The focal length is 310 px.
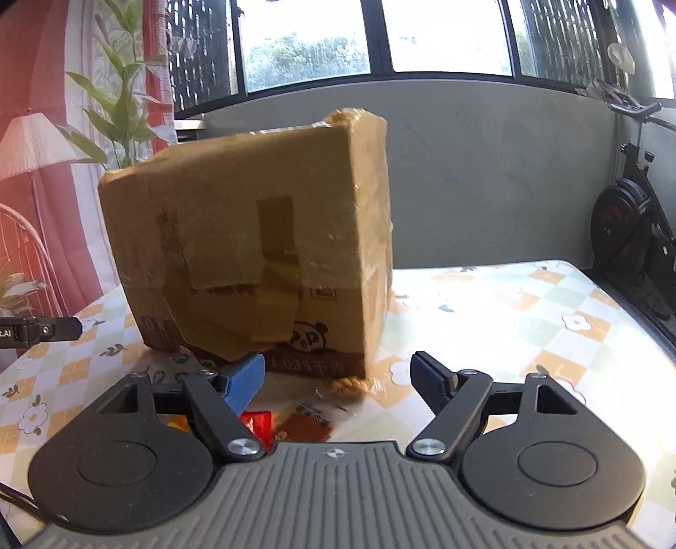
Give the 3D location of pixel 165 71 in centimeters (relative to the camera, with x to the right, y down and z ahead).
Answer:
(-50.0, -61.4, 67.1)

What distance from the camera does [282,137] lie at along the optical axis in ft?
0.643

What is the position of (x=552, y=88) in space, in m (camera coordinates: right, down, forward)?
(1.141, -1.020, 1.140)

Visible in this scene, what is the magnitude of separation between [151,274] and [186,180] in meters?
0.114

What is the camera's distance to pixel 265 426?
0.737 feet

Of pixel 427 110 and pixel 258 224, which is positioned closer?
pixel 258 224

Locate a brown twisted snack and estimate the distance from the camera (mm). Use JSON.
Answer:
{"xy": [347, 384], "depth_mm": 254}

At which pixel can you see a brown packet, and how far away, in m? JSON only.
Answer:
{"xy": [309, 422], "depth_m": 0.234}

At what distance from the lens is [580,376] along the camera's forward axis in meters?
0.221

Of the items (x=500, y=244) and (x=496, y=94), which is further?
(x=500, y=244)

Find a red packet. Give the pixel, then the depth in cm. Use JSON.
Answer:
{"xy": [256, 422], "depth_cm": 22.4}

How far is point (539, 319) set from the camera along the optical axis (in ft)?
1.045

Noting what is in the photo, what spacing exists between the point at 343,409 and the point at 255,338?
9.3cm

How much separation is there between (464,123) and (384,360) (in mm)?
1357

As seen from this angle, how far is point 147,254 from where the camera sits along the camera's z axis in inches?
10.71

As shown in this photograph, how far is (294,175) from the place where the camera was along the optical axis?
0.674 feet

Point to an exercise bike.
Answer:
(634, 237)

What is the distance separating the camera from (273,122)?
53.13 inches

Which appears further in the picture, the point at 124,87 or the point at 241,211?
the point at 124,87

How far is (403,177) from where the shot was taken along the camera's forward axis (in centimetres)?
139.6

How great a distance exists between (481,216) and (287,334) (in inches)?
57.65
